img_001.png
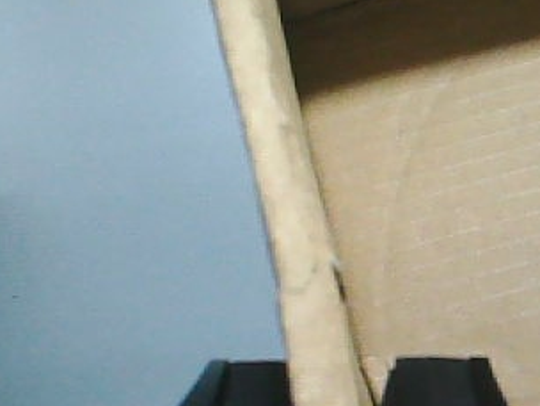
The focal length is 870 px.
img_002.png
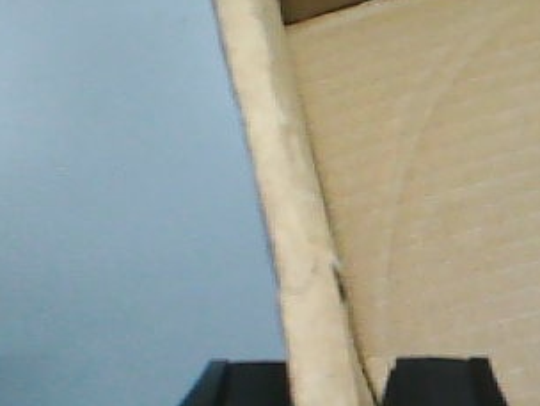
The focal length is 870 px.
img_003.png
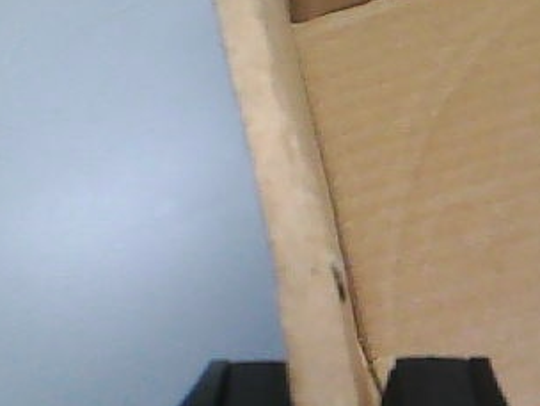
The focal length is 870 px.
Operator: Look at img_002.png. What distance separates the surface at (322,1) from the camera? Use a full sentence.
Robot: Measured from the camera, the surface at (322,1) is 321 millimeters away.
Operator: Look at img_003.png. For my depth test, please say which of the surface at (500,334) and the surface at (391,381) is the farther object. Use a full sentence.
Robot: Between the surface at (500,334) and the surface at (391,381), the one lying at greater depth is the surface at (500,334).
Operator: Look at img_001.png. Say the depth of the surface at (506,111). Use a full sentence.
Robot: Along the camera's viewing axis, the surface at (506,111) is 299 millimeters out.
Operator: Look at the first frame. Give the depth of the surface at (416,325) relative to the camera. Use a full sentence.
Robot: The surface at (416,325) lies at roughly 279 millimeters from the camera.
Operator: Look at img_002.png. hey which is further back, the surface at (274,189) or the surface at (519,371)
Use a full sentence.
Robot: Given the surface at (274,189) and the surface at (519,371), the farther one from the lens is the surface at (519,371).
